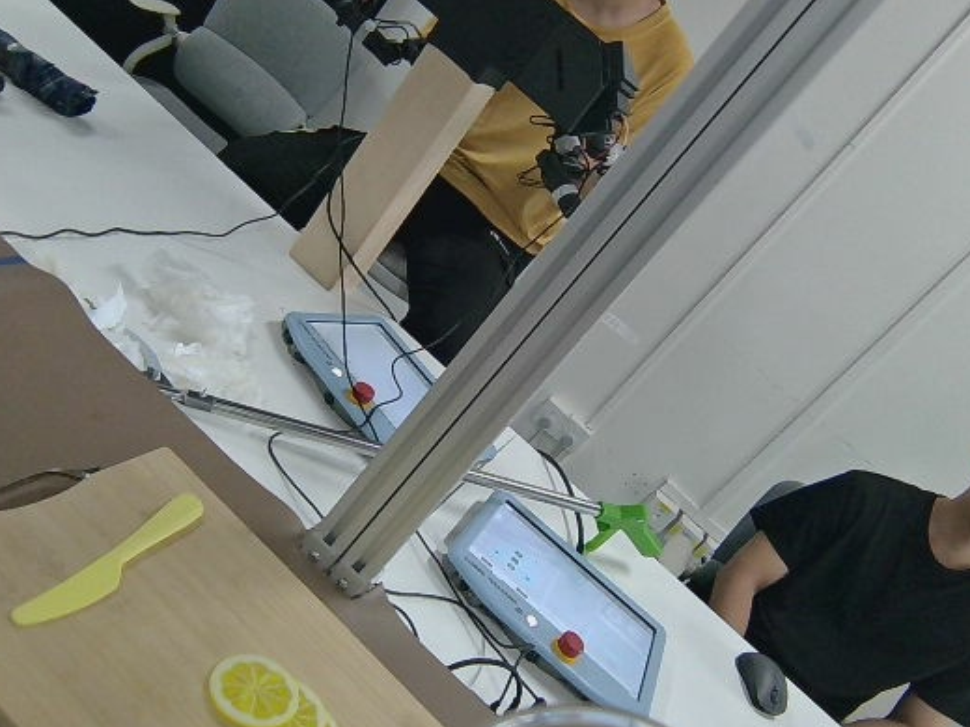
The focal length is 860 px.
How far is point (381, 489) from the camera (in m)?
0.670
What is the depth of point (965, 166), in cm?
217.0
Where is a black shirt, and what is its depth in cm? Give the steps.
Pixel: (868, 616)
Edges: (878, 689), (893, 481)
Span in pixels = √((893 − 878)² + (689 − 481)²) = 209 px
Real span ≈ 39.0 cm
Distance = focal length × real span ÷ span in pixels = 860 × 39.0 ÷ 209 = 160.5 cm
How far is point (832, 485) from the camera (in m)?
1.645
